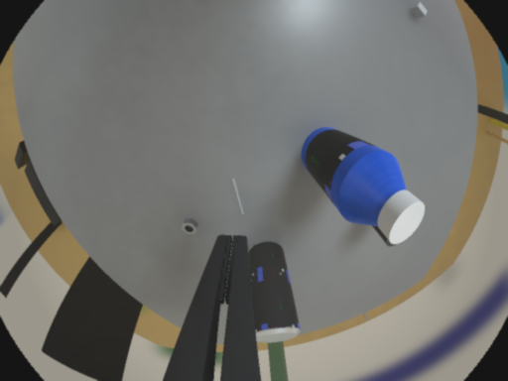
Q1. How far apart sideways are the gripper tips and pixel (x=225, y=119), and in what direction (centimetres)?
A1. 1.8 left

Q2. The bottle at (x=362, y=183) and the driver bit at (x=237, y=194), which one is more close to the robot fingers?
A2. bottle

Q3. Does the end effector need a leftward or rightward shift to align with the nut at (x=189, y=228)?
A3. left

